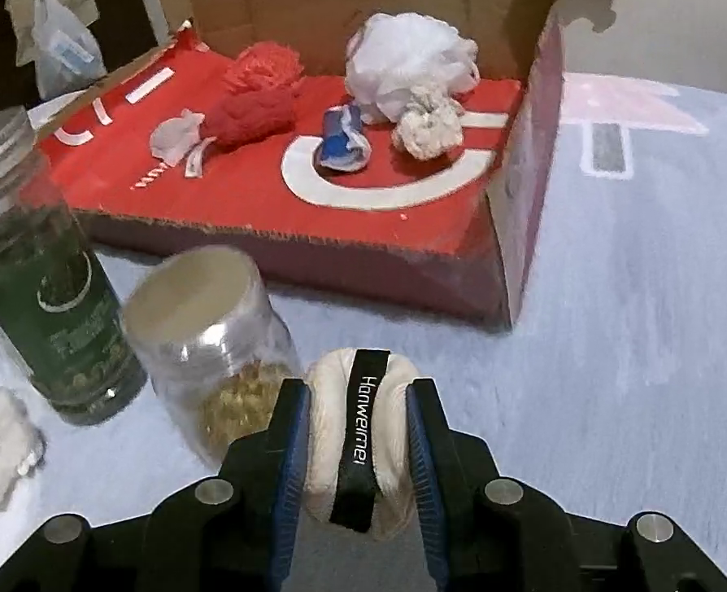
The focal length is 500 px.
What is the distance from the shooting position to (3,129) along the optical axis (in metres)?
0.129

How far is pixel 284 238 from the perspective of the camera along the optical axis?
19.2 cm

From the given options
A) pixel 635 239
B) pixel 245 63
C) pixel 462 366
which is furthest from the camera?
pixel 245 63

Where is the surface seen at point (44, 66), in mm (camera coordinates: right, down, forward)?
(-876, -616, 1067)

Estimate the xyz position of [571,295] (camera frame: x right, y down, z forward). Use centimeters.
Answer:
(8.8, 0.0, 20.1)

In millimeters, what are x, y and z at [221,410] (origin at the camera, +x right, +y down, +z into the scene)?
(-38, 31, 130)

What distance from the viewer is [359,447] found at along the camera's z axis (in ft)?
0.363

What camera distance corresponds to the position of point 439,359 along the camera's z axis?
0.191m

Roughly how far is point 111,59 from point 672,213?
1653 millimetres

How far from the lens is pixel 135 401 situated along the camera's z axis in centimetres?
20.0

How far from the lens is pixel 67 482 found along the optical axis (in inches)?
6.85

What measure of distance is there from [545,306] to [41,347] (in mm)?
202

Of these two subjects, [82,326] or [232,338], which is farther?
[82,326]

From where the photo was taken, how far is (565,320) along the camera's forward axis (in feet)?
0.632

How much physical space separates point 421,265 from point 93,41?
1.383 m

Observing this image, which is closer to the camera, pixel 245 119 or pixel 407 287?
pixel 407 287

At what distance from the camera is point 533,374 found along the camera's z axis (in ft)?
0.585

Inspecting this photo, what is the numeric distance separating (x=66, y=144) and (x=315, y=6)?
244 millimetres

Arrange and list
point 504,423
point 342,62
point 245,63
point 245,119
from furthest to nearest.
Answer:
point 342,62
point 245,63
point 245,119
point 504,423

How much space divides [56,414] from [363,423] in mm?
171

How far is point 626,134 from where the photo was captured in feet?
0.933

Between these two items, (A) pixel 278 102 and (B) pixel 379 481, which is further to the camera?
(A) pixel 278 102

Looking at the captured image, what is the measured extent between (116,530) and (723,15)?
1364 millimetres
